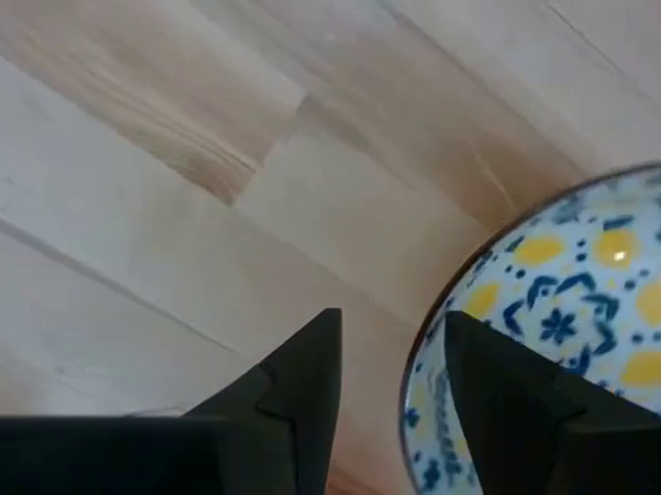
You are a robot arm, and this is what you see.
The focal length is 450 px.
> The white floral bowl near (625, 288) to pixel (660, 69), how far (m)?
The distance is about 0.073 m.
> Is the white floral bowl near (625, 288) out past 0.06 m from the camera? Reply YES or NO.
YES
> please estimate depth for pixel (48, 103)
[m]
Around 0.141 m.
> What distance is pixel (33, 46) from the camera at (m)?
0.137 m, roughly.
> From pixel (51, 227), how far is pixel (33, 46) (m)?
Somewhere around 0.055 m.
